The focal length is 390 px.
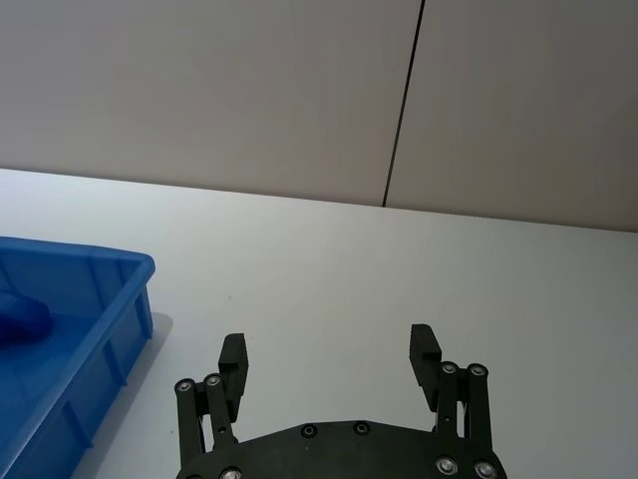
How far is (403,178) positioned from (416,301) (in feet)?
0.682

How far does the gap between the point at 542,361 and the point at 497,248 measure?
18.0 centimetres

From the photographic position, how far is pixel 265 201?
21.21 inches

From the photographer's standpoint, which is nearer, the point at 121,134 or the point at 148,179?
the point at 121,134

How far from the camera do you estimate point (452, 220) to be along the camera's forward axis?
0.545 m

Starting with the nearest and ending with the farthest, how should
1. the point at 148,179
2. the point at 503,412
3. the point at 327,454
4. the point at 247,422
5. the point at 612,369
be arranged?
the point at 327,454
the point at 247,422
the point at 503,412
the point at 612,369
the point at 148,179

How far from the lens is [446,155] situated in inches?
20.63

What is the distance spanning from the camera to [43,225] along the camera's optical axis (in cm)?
45.1

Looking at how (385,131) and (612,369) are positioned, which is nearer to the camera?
(612,369)

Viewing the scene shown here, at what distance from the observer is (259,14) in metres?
0.441

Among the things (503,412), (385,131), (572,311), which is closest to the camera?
(503,412)

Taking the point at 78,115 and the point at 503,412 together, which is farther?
the point at 78,115

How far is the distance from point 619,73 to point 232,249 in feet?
1.620

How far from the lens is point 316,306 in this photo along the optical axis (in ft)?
1.264

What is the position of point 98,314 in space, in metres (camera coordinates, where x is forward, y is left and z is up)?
(0.334, 0.188, -0.064)

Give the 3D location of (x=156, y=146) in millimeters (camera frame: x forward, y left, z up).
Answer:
(533, 219, 128)

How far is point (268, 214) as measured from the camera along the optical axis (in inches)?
20.22

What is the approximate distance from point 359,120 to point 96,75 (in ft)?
1.095

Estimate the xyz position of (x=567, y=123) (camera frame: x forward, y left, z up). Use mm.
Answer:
(490, -316, 147)

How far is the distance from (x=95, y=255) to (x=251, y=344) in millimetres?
144

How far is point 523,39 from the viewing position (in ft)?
1.447

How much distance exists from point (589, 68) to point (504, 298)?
29.0 cm

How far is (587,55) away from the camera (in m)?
0.446
